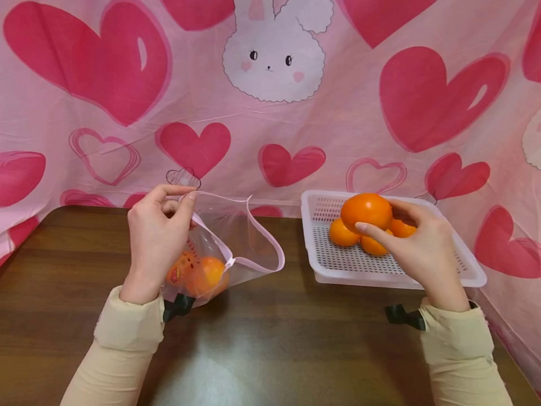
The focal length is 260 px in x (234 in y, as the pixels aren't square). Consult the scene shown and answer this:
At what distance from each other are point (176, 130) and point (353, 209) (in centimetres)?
38.9

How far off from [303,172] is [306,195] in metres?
0.06

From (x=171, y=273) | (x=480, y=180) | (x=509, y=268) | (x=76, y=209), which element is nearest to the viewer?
(x=171, y=273)

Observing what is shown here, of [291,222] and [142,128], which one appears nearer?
[142,128]

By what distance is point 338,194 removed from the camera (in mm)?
678

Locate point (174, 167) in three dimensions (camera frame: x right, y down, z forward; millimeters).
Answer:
(-224, -93, 602)

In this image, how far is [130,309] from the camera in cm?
27.8

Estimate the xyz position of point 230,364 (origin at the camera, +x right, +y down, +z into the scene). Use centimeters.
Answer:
(-6.6, 30.1, 43.8)

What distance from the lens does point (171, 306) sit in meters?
0.33

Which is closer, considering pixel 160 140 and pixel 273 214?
pixel 160 140

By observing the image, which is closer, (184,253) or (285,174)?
(184,253)

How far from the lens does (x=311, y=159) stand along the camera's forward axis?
1.944ft

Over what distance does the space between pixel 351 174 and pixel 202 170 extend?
1.156ft

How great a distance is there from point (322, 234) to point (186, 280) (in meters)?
0.38

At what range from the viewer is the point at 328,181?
647 mm

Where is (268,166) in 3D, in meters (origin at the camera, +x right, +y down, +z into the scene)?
(-0.004, -0.092, 0.590)

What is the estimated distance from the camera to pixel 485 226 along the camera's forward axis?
57.4cm

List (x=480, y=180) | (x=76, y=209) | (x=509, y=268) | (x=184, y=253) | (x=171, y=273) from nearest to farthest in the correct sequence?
(x=184, y=253) → (x=171, y=273) → (x=509, y=268) → (x=480, y=180) → (x=76, y=209)

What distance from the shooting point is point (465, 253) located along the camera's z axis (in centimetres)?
55.7

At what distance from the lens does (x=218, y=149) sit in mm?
568

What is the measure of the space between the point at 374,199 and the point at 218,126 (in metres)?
0.34

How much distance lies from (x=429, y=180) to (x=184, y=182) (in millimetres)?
603

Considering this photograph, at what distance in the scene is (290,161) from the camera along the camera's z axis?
0.58 m
